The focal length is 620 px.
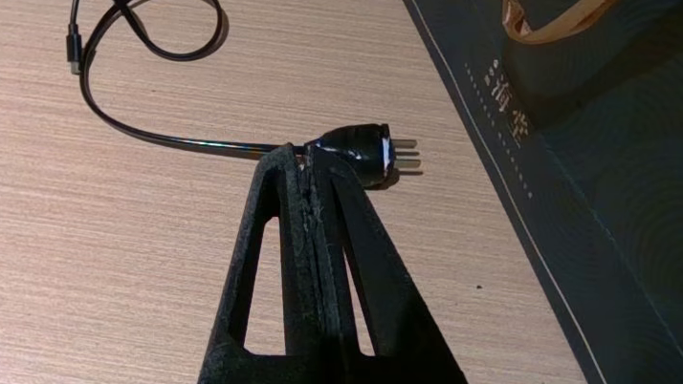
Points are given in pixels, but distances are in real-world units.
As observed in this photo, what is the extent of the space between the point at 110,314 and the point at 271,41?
7.91 inches

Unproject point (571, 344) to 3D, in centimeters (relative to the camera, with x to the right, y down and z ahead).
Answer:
(10.8, 7.3, 31.2)

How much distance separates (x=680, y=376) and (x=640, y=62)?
0.118 m

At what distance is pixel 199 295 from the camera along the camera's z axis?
293 millimetres

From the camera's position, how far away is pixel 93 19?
0.378 metres

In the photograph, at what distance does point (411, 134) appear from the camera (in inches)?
14.59

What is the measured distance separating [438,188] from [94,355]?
0.200 meters

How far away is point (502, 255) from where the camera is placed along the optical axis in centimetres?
33.6

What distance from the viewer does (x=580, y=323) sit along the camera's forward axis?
0.304 meters

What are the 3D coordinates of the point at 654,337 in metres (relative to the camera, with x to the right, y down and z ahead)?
(0.121, 0.057, 0.261)

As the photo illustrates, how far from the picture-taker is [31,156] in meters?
0.318

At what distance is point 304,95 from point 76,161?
0.455 feet

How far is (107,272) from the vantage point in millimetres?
290

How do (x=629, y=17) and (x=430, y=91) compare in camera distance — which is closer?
(x=629, y=17)

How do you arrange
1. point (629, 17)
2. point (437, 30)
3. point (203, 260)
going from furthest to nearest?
point (437, 30)
point (203, 260)
point (629, 17)

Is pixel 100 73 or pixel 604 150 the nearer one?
pixel 604 150

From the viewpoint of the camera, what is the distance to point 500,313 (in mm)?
317
